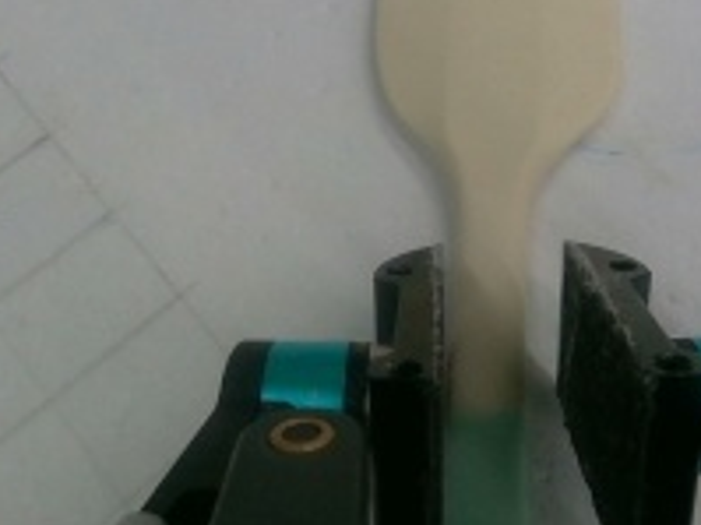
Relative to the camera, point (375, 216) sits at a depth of 12.2 cm.
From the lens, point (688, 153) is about 11.9 cm away.
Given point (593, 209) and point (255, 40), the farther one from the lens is point (255, 40).
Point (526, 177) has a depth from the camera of 12.1 cm.
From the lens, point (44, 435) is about 11.6 cm away.
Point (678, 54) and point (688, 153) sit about 1.9 cm from each other.
